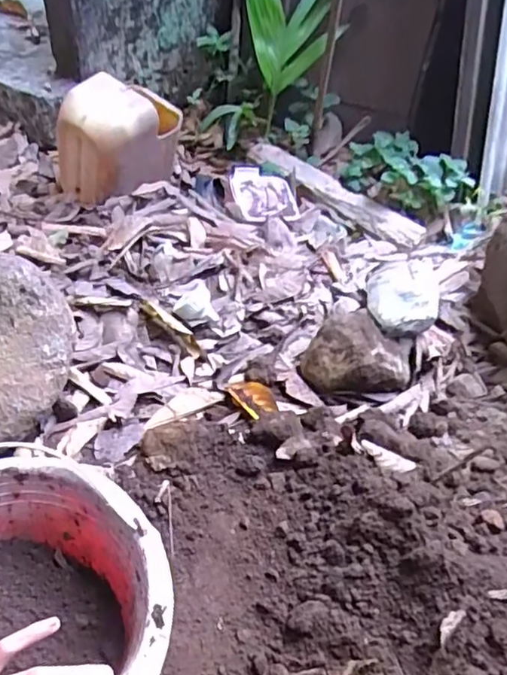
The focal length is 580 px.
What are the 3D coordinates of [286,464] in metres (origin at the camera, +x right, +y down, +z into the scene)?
(0.037, 0.157, 0.698)

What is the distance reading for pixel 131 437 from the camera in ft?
2.356

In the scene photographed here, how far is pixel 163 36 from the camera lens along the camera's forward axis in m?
1.343

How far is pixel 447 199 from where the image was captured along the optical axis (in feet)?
3.674

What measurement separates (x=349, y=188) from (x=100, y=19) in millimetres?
611

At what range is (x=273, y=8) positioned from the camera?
3.838 ft

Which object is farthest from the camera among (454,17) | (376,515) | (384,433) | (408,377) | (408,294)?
(454,17)

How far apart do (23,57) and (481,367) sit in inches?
46.58

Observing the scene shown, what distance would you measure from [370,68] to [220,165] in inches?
13.36

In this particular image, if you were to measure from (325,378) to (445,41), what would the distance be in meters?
0.701

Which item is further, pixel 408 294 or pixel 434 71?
pixel 434 71

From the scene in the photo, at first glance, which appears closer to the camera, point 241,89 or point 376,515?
point 376,515

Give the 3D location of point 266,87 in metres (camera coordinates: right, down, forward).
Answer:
(0.015, -0.510, 1.277)

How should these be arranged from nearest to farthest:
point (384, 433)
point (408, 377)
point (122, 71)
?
point (384, 433) → point (408, 377) → point (122, 71)

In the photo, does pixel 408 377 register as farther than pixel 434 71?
No

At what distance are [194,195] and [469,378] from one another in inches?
22.18

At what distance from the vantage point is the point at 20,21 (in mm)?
1528

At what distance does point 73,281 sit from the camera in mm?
919

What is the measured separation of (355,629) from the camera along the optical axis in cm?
53.6

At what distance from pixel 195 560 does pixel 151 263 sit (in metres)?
0.512

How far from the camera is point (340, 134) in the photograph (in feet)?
4.355

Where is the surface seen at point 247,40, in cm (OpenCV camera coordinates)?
(-2.5, -62.2, 131.1)

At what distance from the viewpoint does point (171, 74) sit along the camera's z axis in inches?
56.51
